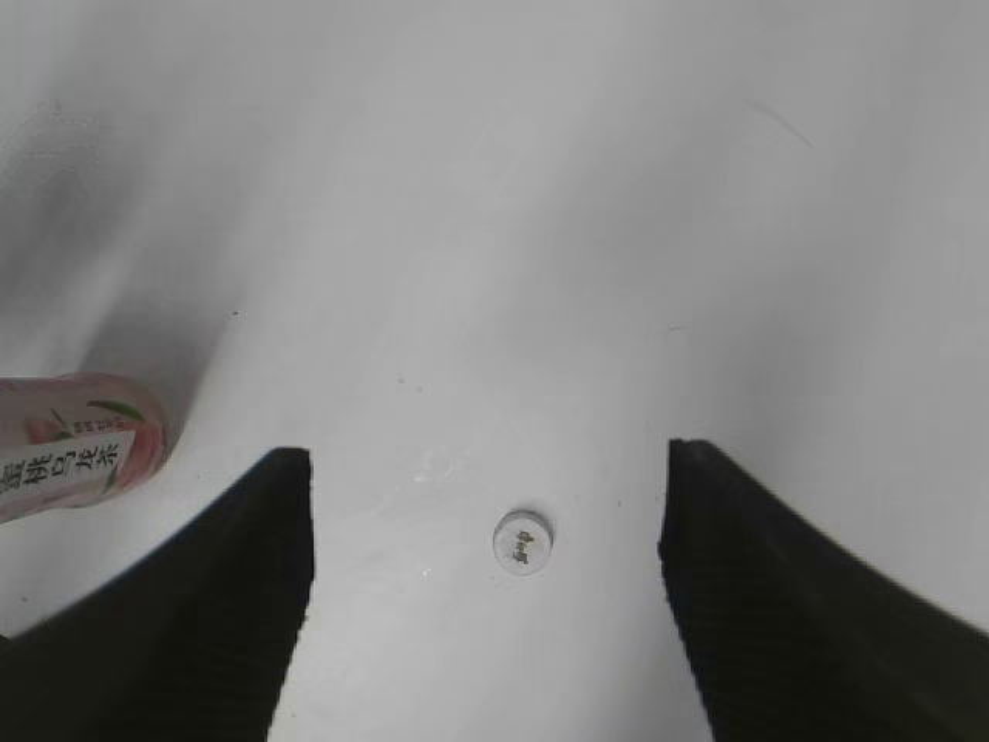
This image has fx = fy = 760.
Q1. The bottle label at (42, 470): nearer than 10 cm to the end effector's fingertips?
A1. No.

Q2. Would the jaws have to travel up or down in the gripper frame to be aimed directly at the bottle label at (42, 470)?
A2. Down.

